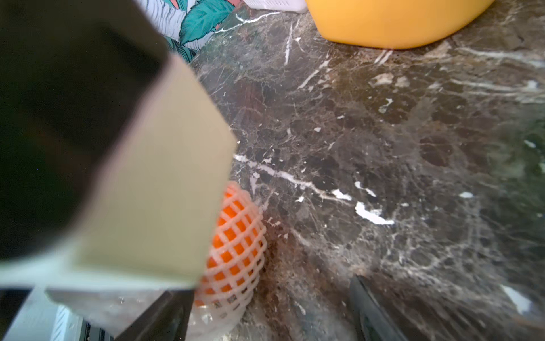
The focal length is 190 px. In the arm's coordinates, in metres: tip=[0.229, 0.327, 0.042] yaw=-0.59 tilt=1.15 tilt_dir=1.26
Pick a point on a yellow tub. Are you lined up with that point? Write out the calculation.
Yellow tub: at (385, 24)
Where the gripper would land if it went straight down: (297, 291)
Gap right in the picture ~ 0.095 m
Gap up in the picture ~ 0.147 m
Picture right, in the arm's axes = (cos(yaw), sin(yaw)) = (cos(-0.59), sin(-0.59)) = (0.831, -0.556)
Picture up, in the arm's axes = (-sin(yaw), cos(yaw)) = (0.556, 0.831)
Move = gap right * picture right + gap up * picture up = 0.095 * (0.831, -0.556) + 0.147 * (0.556, 0.831) = (0.161, 0.069) m
New position = tip + move = (0.229, 0.327) + (0.161, 0.069) = (0.390, 0.396) m
Distance to move = sqrt(0.161**2 + 0.069**2) = 0.175 m
Lined up (within 0.02 m)? 0.175 >= 0.02, so no
